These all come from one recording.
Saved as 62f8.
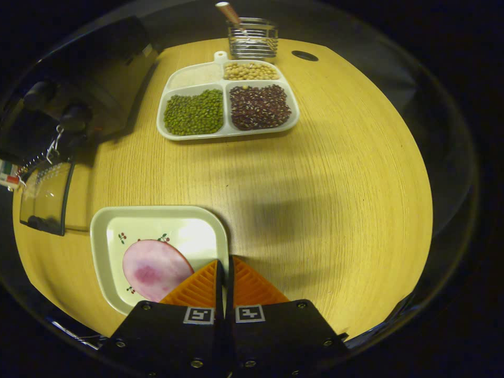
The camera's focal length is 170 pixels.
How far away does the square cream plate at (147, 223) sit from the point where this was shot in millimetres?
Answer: about 143 mm
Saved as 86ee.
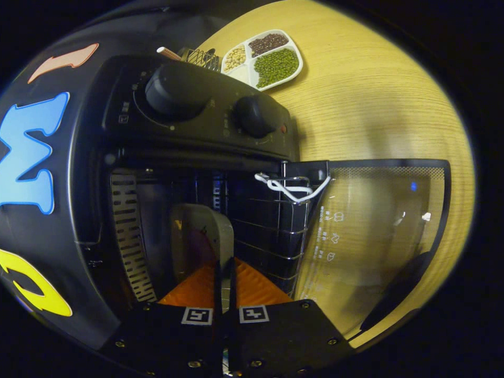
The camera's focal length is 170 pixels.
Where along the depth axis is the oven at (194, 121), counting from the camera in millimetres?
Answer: about 82 mm
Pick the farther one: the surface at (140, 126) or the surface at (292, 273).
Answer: the surface at (292, 273)
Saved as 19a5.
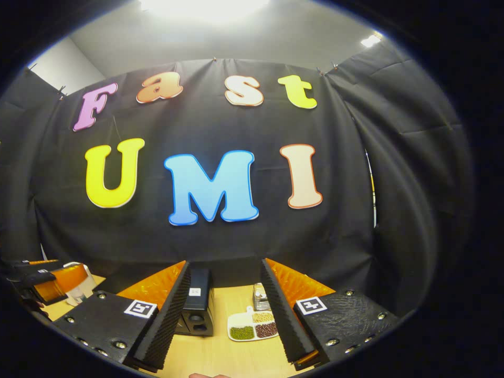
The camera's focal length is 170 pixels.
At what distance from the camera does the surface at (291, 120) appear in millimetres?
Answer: about 800 mm
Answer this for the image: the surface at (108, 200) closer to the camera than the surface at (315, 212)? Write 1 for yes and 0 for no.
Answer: 1
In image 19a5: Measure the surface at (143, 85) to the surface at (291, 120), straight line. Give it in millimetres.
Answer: about 840 mm
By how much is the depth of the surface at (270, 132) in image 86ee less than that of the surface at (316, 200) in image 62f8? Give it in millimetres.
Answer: 37 mm
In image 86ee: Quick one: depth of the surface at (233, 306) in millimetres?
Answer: about 70 mm
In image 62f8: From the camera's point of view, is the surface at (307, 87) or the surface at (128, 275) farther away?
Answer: the surface at (307, 87)
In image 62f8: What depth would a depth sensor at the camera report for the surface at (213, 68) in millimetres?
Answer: about 177 mm
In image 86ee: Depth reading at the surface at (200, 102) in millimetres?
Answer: about 74 mm
